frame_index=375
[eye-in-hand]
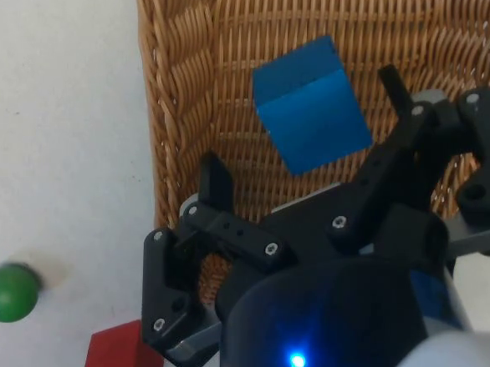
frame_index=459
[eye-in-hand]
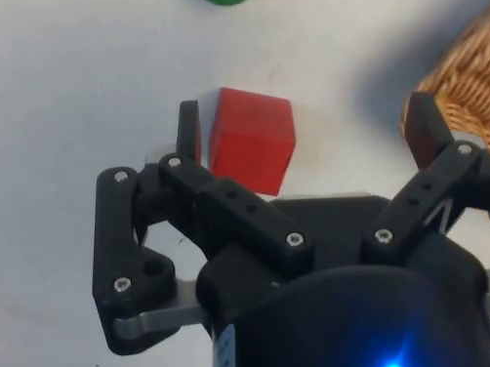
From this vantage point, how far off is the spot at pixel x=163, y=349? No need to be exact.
roughly 60 cm
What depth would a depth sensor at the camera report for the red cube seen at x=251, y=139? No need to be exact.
roughly 37 cm
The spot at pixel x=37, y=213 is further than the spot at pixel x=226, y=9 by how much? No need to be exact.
roughly 11 cm
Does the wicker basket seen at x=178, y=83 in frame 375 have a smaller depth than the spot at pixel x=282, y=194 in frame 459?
yes
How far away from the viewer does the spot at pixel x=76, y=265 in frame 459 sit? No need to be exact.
roughly 52 cm
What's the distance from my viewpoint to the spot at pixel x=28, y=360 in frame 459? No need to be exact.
roughly 61 cm
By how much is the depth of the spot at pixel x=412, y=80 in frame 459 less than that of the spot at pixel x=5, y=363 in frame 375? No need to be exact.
7 cm
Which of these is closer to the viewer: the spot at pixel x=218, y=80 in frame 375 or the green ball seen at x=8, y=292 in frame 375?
the spot at pixel x=218, y=80 in frame 375
